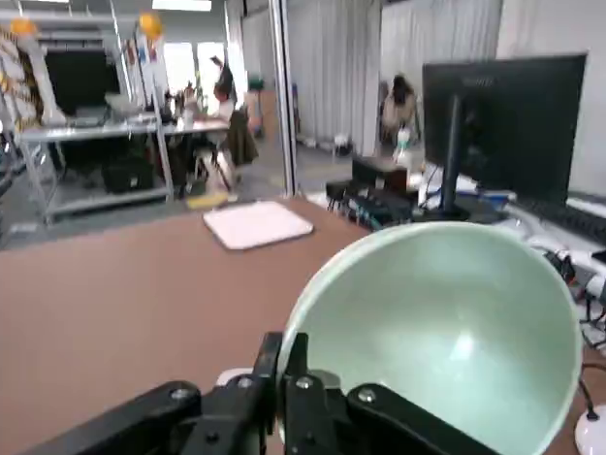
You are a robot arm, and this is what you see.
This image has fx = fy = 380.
Seen from the camera, the small green bowl at pixel (451, 334) lies at a depth of 19.9 cm.
Measured from the camera, the spot at pixel (369, 373) is 19.6 cm away.
Seen from the camera, the spot at pixel (33, 406) lies at a depth of 47.4 cm.
From the camera, the spot at pixel (454, 156) is more distant than the spot at pixel (302, 264) by 15.5 cm.
Along the camera's viewing axis, the spot at pixel (553, 127) is 72.1 cm out.
The camera is separated from the spot at pixel (261, 386) by 11.1 cm.
distance from the small green bowl at pixel (451, 334) to the spot at pixel (454, 156) is roughly 82.8 cm
